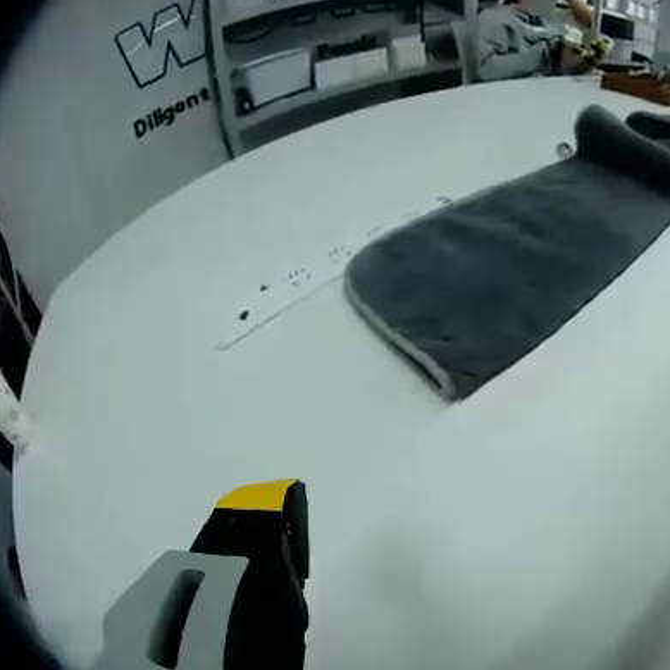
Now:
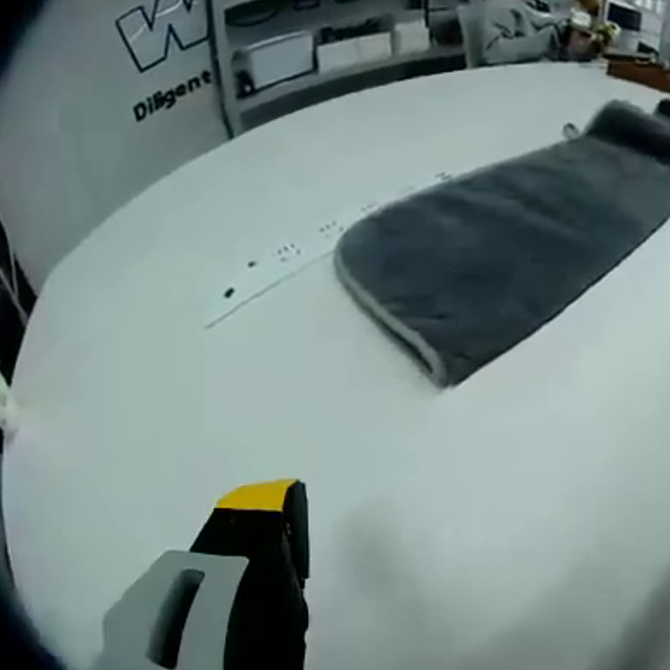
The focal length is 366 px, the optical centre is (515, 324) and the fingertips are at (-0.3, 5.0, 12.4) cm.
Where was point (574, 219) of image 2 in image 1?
[567, 240]
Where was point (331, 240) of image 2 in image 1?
[340, 264]
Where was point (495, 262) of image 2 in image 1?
[494, 284]
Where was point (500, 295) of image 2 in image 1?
[500, 316]
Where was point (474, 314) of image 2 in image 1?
[477, 335]
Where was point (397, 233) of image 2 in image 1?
[403, 257]
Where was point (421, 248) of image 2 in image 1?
[425, 272]
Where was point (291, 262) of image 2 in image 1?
[302, 286]
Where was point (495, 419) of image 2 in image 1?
[498, 431]
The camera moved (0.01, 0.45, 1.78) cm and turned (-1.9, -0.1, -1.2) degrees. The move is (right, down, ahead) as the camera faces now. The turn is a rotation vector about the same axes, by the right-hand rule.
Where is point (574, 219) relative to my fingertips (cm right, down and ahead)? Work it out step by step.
Same point in image 1: (567, 240)
Lens distortion: too large to triangulate
Depth ≈ 28.2 cm
Right of the camera ≈ 4.7 cm
Down from the camera ≈ -8.4 cm
From the fingertips = (right, down, depth) − fingertips = (4.7, -8.4, 28.2) − (-0.3, 5.0, 12.4) = (5.0, -13.4, 15.8) cm
Is that point where the fingertips would close? no
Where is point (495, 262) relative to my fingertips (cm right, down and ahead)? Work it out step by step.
Same point in image 1: (494, 284)
Lens distortion: small
With the camera's turn undone = (494, 284) rotated by (1.9, 0.1, 1.2) degrees = (496, 271)
Disparity in y = 271 − 262 = 9 px, too small to triangulate
Depth ≈ 24.0 cm
Right of the camera = (x − centre x) × depth / focal length = (495 − 515) × 24.0 / 366 = -1.3 cm
Down from the camera = (y − centre y) × depth / focal length = (262 − 324) × 24.0 / 366 = -4.1 cm
From the fingertips = (right, down, depth) − fingertips = (-1.3, -4.1, 24.0) − (-0.3, 5.0, 12.4) = (-1.0, -9.1, 11.6) cm
Is that point where the fingertips would close? no
